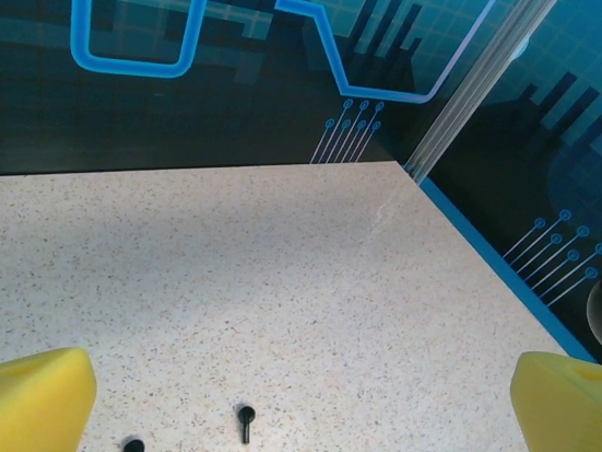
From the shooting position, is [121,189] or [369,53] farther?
[369,53]

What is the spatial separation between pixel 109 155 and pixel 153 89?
0.357ft

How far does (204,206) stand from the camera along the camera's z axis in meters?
0.581

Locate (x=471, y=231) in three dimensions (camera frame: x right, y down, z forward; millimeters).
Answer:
(331, 10, 829)

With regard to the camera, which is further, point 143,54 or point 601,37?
point 601,37

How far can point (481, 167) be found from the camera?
815 mm

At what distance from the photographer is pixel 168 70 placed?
49.7 centimetres

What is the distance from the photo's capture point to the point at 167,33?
18.27 inches

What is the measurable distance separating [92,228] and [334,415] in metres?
0.340

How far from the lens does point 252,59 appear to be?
0.543 m

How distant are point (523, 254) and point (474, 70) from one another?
1.131 feet

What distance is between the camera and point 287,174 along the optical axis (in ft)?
2.322

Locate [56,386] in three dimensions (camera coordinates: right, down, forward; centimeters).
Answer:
(-4.6, 3.0, 7.9)

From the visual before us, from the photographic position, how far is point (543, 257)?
2.431ft

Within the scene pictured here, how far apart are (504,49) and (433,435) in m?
0.629

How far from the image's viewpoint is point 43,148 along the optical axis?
490mm

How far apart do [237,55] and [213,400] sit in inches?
15.67

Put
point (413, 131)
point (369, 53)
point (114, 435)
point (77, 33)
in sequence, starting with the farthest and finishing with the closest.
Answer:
point (413, 131)
point (369, 53)
point (77, 33)
point (114, 435)

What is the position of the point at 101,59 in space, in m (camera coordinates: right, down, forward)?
(-0.216, -0.180, 0.450)

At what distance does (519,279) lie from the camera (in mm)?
773

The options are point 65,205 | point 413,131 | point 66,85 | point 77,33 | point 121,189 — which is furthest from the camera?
point 413,131

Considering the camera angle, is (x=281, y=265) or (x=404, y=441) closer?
(x=404, y=441)

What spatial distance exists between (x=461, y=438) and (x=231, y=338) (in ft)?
0.929
